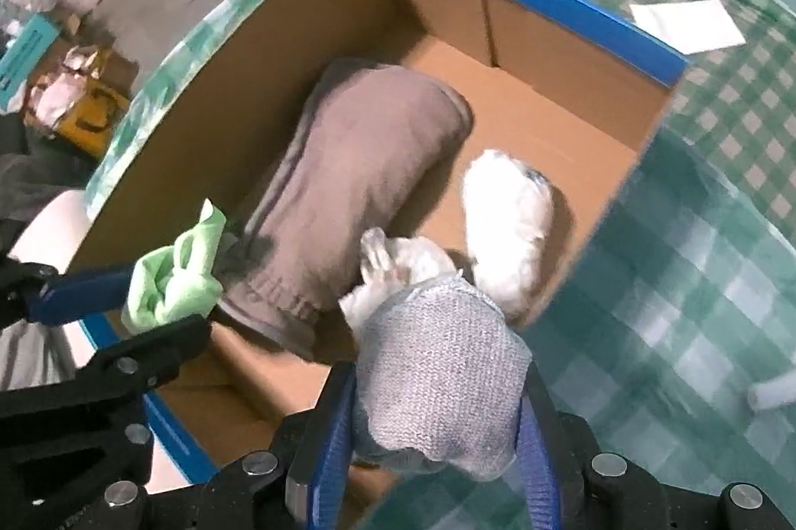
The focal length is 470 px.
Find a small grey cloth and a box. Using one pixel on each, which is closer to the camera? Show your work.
Small grey cloth: pixel (442, 364), depth ~ 9.6 cm
Box: pixel (565, 88), depth ~ 28.1 cm
Comparison: 9.6 < 28.1
Closer to the camera: small grey cloth
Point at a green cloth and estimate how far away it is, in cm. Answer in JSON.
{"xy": [174, 285], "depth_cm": 15.9}
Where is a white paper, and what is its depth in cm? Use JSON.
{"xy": [692, 27], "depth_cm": 64.5}
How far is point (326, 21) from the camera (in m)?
0.290
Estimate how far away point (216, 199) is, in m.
0.312
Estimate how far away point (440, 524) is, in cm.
26.2
